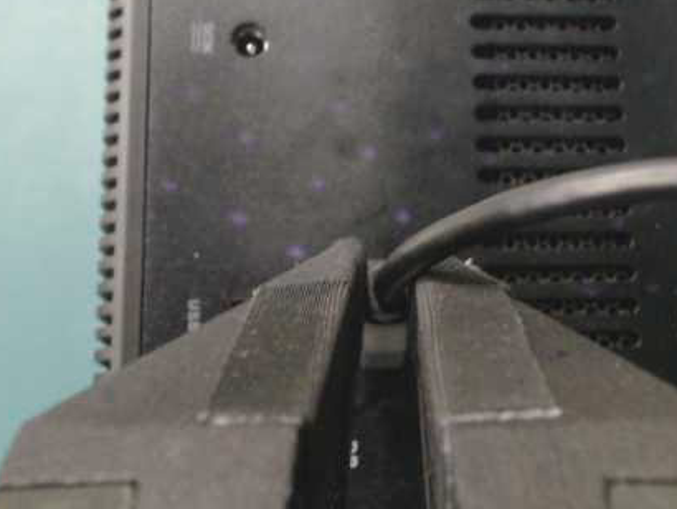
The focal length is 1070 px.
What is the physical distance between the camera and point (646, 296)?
7.74 inches

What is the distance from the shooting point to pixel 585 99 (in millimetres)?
203

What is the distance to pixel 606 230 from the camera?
199 millimetres

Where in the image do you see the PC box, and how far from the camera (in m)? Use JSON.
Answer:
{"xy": [374, 96], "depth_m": 0.202}

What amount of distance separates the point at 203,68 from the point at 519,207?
78 millimetres

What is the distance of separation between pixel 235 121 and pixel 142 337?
1.69 inches

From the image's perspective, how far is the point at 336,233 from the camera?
0.647ft

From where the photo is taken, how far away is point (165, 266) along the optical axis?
0.20 metres

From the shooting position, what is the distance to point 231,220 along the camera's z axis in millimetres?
197

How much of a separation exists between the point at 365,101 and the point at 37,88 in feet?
0.71

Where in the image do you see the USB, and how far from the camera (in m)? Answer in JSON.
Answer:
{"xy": [669, 179], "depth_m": 0.135}

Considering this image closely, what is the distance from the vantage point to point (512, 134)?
20.2cm

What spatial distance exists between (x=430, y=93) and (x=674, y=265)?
0.184 ft

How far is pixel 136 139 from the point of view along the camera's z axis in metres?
0.20

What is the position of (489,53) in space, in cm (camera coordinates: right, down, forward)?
(2.9, -3.9, 20.8)

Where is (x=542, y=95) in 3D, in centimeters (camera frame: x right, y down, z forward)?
(3.9, -3.0, 20.3)
